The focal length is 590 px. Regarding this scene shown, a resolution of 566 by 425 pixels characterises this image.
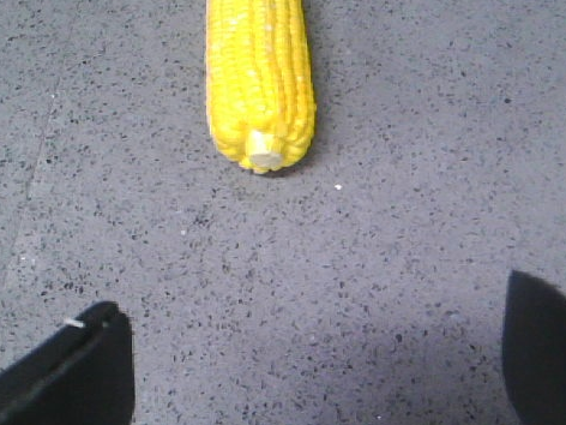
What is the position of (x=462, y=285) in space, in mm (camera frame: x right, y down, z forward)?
(81, 33, 265)

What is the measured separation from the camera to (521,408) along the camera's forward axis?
0.113 m

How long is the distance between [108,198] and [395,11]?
188mm

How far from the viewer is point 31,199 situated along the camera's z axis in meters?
0.288

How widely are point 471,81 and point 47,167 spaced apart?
0.222m

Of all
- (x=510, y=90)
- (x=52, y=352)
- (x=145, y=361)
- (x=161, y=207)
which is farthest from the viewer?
(x=510, y=90)

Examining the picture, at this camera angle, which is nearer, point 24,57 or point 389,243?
point 389,243

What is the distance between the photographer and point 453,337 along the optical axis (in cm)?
25.5

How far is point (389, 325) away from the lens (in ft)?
0.848

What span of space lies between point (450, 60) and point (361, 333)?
0.157m

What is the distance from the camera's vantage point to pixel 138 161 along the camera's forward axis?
11.63 inches

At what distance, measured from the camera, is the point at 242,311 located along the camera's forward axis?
26.3 centimetres

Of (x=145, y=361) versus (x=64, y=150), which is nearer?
(x=145, y=361)

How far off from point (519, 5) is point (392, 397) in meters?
0.231

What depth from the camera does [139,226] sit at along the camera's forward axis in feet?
0.921

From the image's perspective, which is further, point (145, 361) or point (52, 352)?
point (145, 361)

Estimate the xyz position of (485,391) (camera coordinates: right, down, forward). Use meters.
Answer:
(0.084, 0.074, 0.246)

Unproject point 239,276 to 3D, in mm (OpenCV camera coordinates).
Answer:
(-20, 29, 270)

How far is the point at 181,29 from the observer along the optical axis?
1.081 ft

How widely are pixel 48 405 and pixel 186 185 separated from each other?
0.675 feet

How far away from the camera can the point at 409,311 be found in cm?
26.1

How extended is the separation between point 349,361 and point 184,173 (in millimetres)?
119

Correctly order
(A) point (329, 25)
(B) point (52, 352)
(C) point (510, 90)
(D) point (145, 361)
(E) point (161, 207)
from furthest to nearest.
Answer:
(A) point (329, 25)
(C) point (510, 90)
(E) point (161, 207)
(D) point (145, 361)
(B) point (52, 352)
